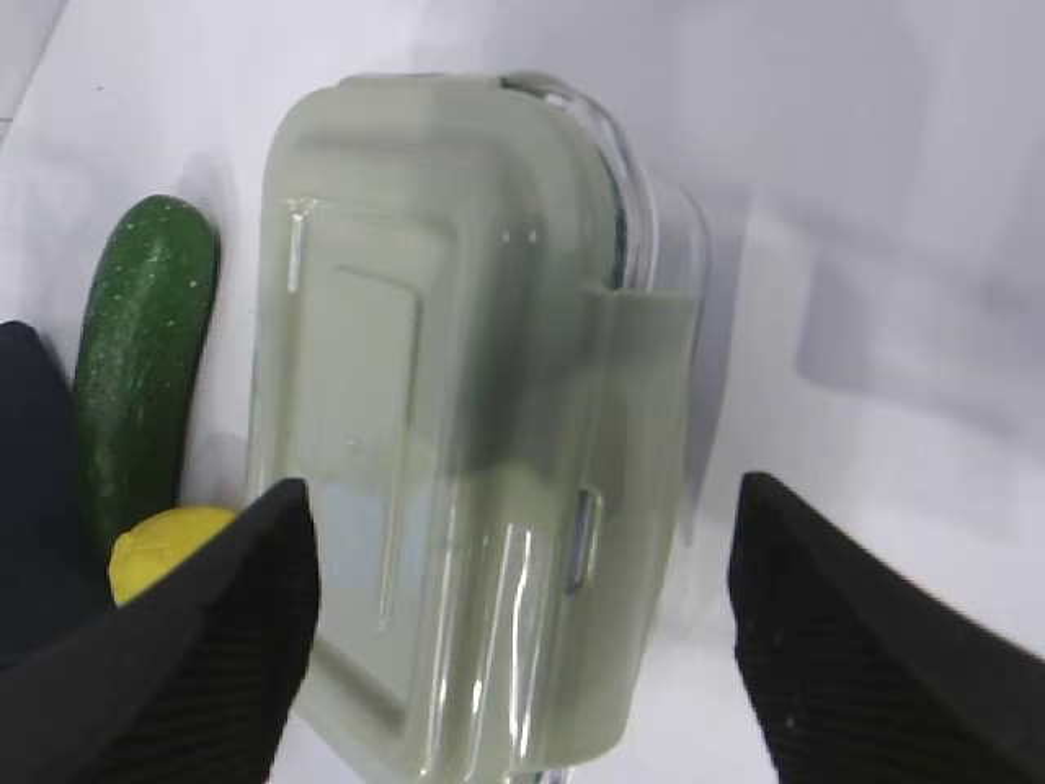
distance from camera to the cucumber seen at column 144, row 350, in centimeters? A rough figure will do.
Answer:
31 cm.
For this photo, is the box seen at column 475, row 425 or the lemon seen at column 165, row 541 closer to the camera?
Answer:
The box.
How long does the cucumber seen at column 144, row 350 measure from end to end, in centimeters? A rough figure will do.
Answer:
15 cm.
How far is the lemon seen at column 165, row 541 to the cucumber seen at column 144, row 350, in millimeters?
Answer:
75 mm.
